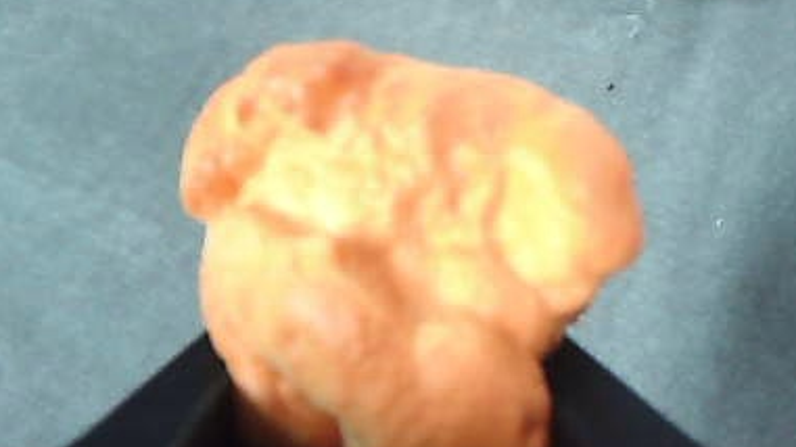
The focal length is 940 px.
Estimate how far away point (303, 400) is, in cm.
8.6
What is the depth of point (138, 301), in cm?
33.9
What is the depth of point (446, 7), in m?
0.370
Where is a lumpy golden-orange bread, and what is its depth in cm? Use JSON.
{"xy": [412, 218], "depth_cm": 8.9}
